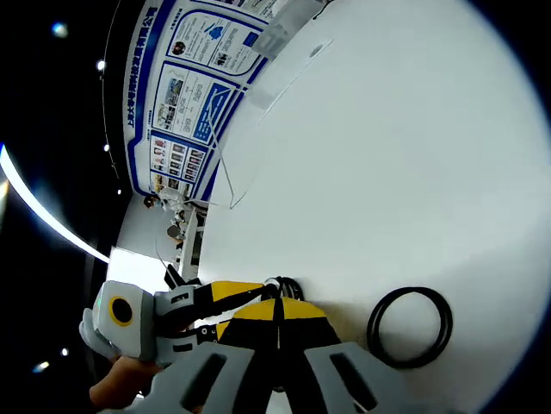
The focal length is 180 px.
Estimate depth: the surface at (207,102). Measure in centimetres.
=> 190.3 centimetres
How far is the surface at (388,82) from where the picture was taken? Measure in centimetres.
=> 10.3 centimetres
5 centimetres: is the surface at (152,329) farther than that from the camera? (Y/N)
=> Y
